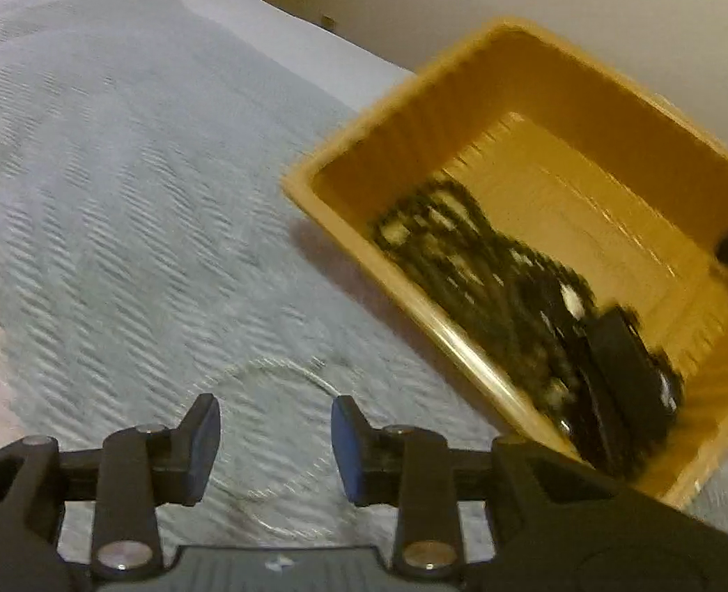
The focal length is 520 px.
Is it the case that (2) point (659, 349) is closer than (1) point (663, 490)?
No

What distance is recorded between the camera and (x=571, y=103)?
322 millimetres

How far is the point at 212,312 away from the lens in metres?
0.261

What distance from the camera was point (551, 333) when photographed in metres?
0.262

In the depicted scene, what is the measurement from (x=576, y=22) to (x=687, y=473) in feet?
4.432

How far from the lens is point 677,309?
278 mm

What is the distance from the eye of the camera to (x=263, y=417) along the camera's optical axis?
22.5cm

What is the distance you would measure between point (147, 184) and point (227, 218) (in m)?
0.067

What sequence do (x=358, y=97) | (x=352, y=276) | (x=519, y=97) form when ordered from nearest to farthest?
(x=352, y=276) → (x=519, y=97) → (x=358, y=97)

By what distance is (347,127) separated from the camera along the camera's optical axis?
0.308 meters

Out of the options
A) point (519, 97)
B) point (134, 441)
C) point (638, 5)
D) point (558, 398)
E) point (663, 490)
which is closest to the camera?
point (134, 441)

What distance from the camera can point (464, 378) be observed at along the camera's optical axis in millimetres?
256

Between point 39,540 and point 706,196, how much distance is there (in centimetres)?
35.3

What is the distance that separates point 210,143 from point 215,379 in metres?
0.226

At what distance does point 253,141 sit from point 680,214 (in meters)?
0.326

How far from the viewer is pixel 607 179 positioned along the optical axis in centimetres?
32.8

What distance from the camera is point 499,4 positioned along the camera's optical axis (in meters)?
1.322

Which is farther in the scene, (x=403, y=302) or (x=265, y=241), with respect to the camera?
(x=265, y=241)

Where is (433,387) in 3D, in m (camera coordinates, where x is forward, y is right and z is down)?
(0.251, 0.035, 0.045)

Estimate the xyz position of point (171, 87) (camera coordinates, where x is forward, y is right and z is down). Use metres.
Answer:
(0.451, -0.183, -0.205)

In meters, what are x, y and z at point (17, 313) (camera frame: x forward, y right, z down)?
(0.221, -0.175, 0.010)

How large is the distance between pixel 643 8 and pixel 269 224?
1245 mm

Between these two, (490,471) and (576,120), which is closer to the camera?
(490,471)
